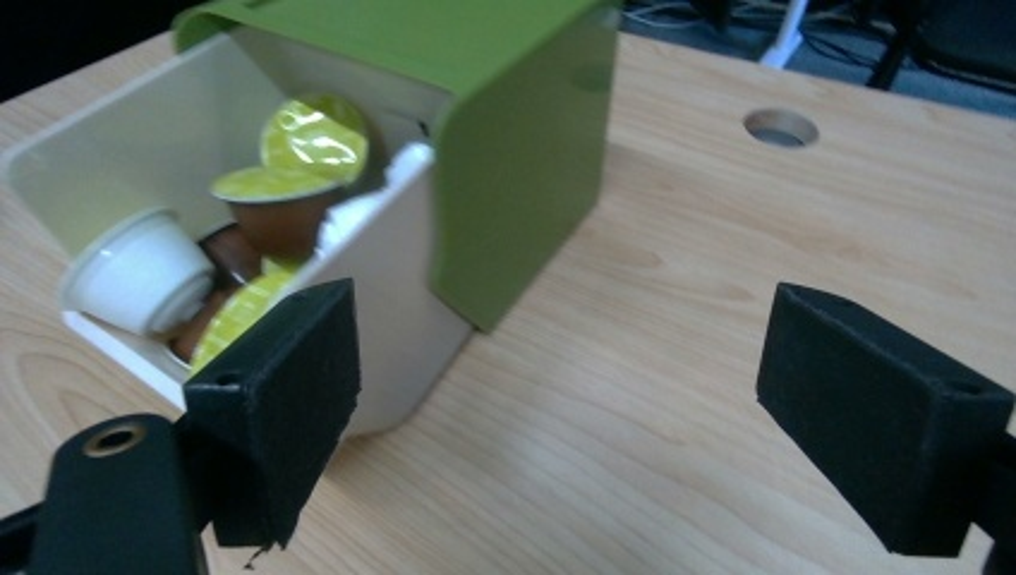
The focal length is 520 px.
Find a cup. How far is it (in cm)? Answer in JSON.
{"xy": [135, 281], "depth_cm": 18.8}
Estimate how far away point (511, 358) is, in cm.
24.9
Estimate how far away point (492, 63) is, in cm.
17.6
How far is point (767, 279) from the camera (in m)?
0.28
